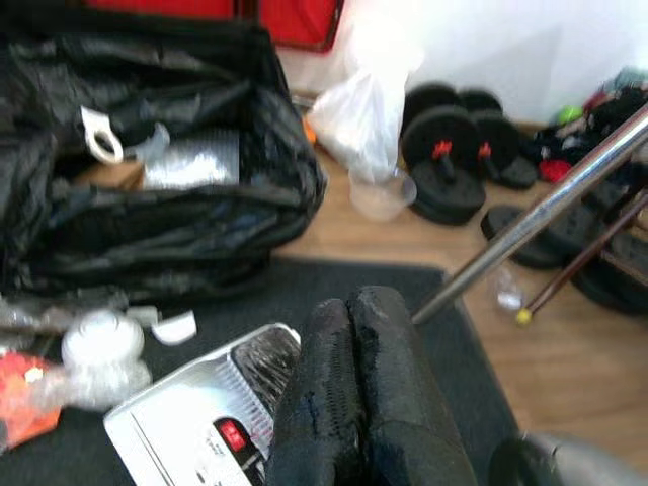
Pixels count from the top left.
Seen from the camera, the spot at (25, 407) lies at a depth of 49.1 cm.
The distance between the lens and the spot at (144, 294) is 58.0 cm.
In camera coordinates, the spot at (342, 278) has a depth of 80.3 cm.
Straight-line distance, the spot at (494, 319) to the spot at (60, 134): 82.2 cm.
